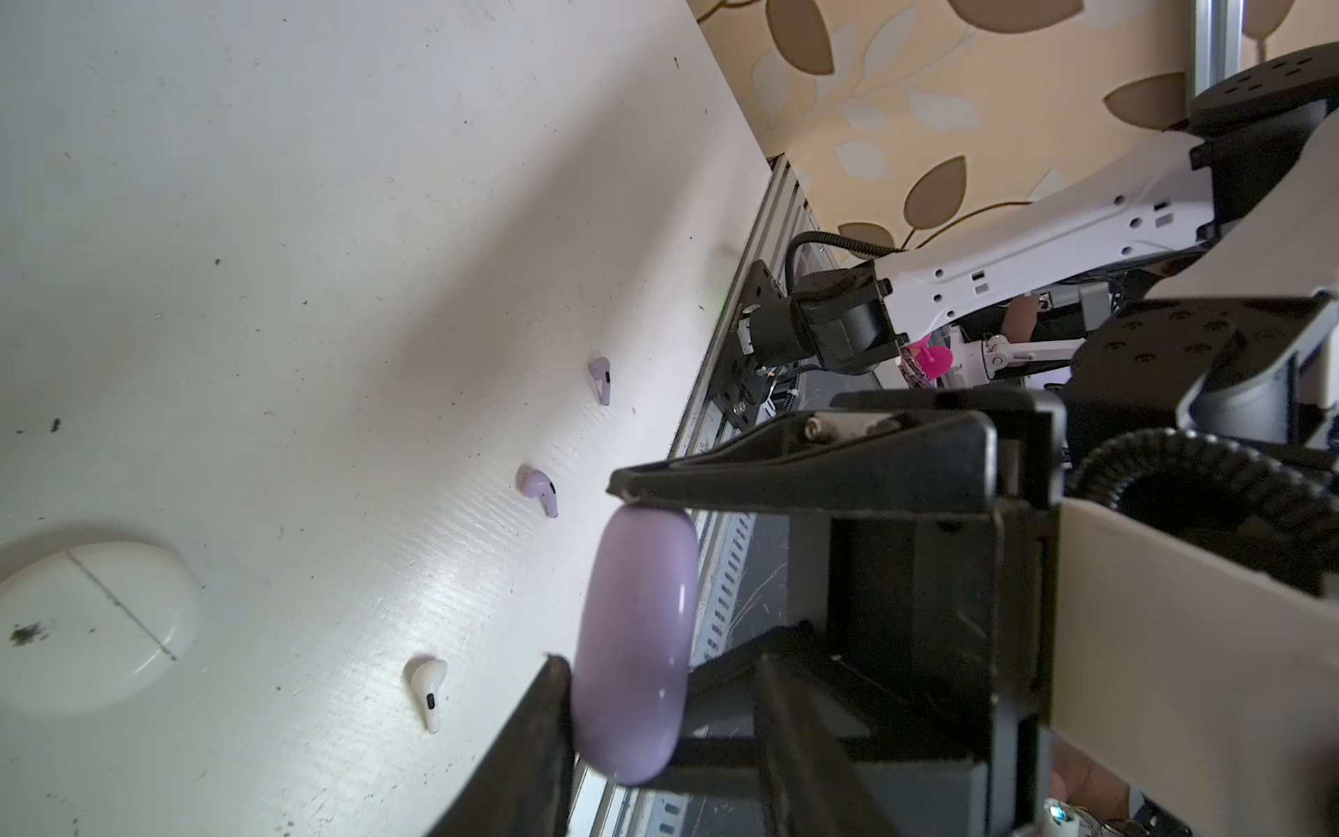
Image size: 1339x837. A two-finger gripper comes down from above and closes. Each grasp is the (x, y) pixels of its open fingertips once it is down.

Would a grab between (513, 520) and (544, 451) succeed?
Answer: Yes

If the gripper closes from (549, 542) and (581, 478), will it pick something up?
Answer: No

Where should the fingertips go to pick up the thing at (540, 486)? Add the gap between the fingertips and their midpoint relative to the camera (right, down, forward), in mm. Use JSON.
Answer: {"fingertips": [[522, 520], [549, 461]], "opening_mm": 38, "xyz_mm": [-83, 43, 293]}

